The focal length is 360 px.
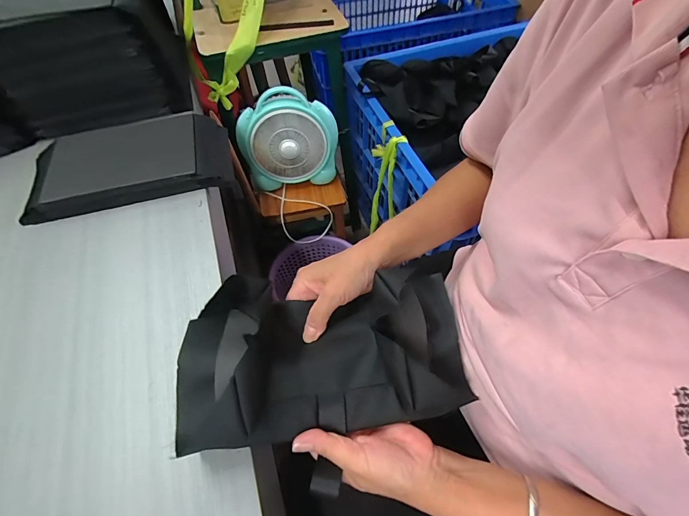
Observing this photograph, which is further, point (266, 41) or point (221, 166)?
point (266, 41)

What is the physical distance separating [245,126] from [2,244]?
49.8 centimetres

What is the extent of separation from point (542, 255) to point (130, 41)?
0.663 meters

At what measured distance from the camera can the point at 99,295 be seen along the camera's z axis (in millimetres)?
473

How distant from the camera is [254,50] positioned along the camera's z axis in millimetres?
769

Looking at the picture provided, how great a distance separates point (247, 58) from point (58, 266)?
0.561 m

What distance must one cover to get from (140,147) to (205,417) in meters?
0.527

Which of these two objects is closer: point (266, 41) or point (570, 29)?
point (570, 29)

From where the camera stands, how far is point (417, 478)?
30.5cm

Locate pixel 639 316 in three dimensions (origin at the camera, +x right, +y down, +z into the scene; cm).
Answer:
(16.3, 3.3, 19.7)

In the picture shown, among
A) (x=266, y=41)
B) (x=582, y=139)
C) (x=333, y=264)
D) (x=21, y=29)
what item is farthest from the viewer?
(x=266, y=41)

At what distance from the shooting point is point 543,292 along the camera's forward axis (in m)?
0.262

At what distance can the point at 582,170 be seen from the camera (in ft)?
0.710

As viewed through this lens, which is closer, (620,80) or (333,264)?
(620,80)

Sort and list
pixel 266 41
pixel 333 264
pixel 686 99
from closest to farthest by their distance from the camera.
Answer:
pixel 686 99 < pixel 333 264 < pixel 266 41

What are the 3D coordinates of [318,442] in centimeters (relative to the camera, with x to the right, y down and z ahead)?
(-2.3, 16.8, 32.2)

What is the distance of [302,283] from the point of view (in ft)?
1.261

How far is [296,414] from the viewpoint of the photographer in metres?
0.335

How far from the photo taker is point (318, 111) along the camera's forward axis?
0.835 m

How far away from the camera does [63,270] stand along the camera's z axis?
48.7cm

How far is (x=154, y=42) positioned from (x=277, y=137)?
307 millimetres

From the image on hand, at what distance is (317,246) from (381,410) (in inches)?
29.18

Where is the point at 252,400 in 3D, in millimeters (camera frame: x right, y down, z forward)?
(-79, 122, 305)
